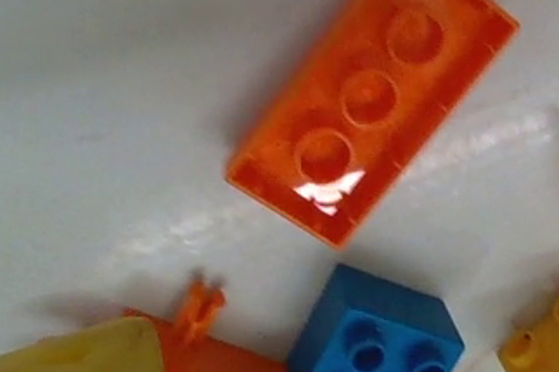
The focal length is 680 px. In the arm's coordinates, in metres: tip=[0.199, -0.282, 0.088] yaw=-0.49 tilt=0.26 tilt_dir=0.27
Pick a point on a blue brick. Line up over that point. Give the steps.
Blue brick: pixel (378, 350)
Where the gripper would land: (315, 189)
Gap right in the picture ≈ 0.013 m
Gap up in the picture ≈ -0.037 m
Picture right, in the arm's axes = (cos(yaw), sin(yaw)) = (cos(-0.49), sin(-0.49)) = (0.882, -0.471)
Picture up, in the arm's axes = (-sin(yaw), cos(yaw)) = (0.471, 0.882)
Move = gap right * picture right + gap up * picture up = 0.013 * (0.882, -0.471) + (-0.037) * (0.471, 0.882) = (-0.006, -0.039) m
Target = tip + move = (0.199, -0.282) + (-0.006, -0.039) = (0.193, -0.321) m
Distance to move = sqrt((-0.006)^2 + (-0.039)^2) = 0.039 m
Already lined up (within 0.02 m)? 0.039 >= 0.02, so no
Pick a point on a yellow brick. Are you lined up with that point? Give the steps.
Yellow brick: pixel (539, 359)
Where the gripper would land: (315, 189)
Gap right in the picture ≈ 0.055 m
Gap up in the picture ≈ -0.051 m
Picture right, in the arm's axes = (cos(yaw), sin(yaw)) = (cos(-0.49), sin(-0.49)) = (0.882, -0.471)
Picture up, in the arm's axes = (-sin(yaw), cos(yaw)) = (0.471, 0.882)
Move = gap right * picture right + gap up * picture up = 0.055 * (0.882, -0.471) + (-0.051) * (0.471, 0.882) = (0.024, -0.071) m
Target = tip + move = (0.199, -0.282) + (0.024, -0.071) = (0.223, -0.353) m
Distance to move = sqrt(0.024^2 + (-0.071)^2) = 0.075 m
Lined up (within 0.02 m)? 0.075 >= 0.02, so no
